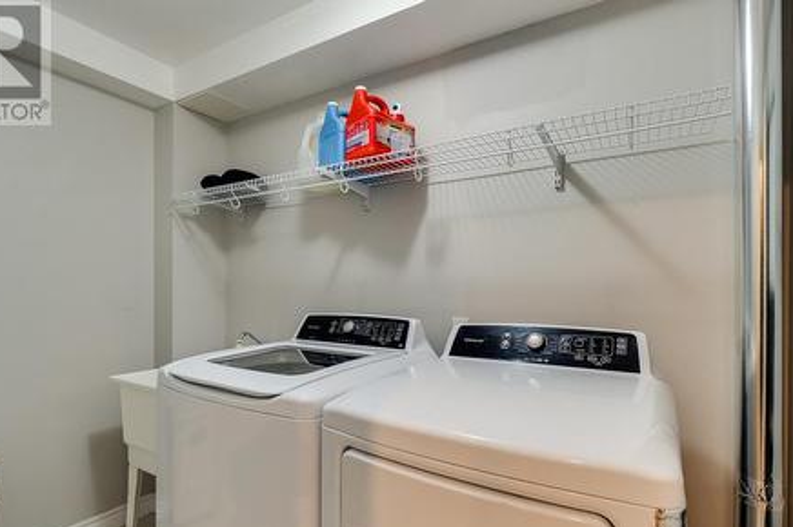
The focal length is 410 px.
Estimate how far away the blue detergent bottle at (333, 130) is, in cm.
171.3
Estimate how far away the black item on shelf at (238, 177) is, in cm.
221.3
